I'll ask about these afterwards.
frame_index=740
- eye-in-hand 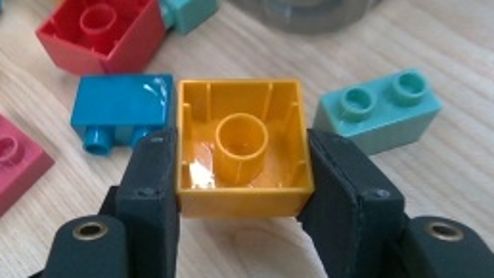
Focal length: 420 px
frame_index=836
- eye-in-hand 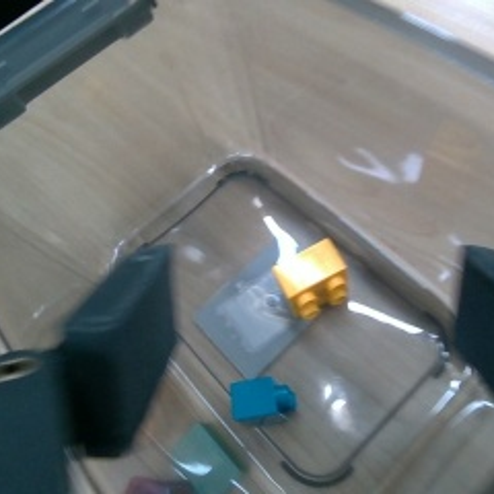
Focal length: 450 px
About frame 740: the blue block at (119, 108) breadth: 1.2 inches
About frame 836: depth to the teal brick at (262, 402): 7.4 inches
